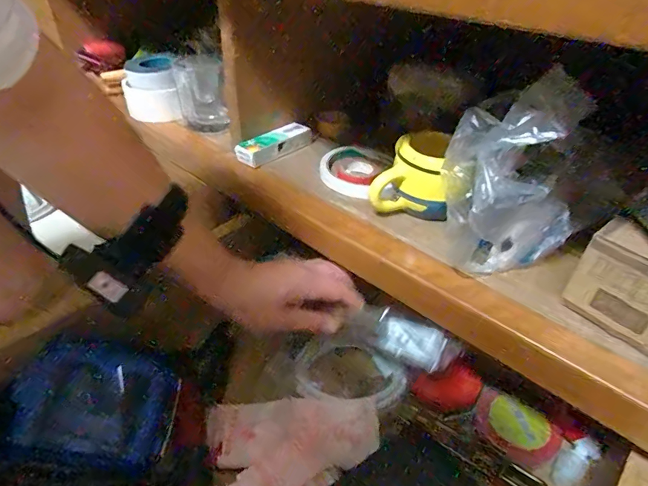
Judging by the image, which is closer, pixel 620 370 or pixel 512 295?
pixel 620 370

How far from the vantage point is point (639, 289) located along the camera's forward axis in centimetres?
27.0

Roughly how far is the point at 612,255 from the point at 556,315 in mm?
56

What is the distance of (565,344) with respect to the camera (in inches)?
11.34

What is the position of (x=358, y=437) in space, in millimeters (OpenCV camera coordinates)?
(29, 163, 362)

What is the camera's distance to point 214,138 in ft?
1.788

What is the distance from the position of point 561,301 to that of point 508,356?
57 millimetres

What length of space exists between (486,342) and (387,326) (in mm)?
93

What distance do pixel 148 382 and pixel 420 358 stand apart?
254mm

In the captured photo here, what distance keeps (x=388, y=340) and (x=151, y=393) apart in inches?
8.95

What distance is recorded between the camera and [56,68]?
0.293 metres

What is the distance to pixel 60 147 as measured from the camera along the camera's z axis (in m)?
0.304

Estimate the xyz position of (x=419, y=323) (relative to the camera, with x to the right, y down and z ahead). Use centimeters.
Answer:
(8.3, 7.0, 37.6)

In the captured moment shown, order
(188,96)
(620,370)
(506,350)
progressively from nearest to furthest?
(620,370) < (506,350) < (188,96)

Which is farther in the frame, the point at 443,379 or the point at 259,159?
the point at 259,159

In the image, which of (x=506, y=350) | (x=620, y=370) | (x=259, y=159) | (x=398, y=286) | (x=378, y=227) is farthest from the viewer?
(x=259, y=159)

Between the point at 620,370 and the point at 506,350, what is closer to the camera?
the point at 620,370

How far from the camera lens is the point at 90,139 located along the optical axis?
1.029 ft

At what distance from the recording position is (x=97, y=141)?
316mm

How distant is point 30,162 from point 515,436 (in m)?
0.455

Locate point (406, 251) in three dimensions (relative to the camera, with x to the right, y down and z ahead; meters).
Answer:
(0.070, 0.007, 0.366)

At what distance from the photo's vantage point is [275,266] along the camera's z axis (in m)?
0.405

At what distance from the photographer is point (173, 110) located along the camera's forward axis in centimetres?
56.2
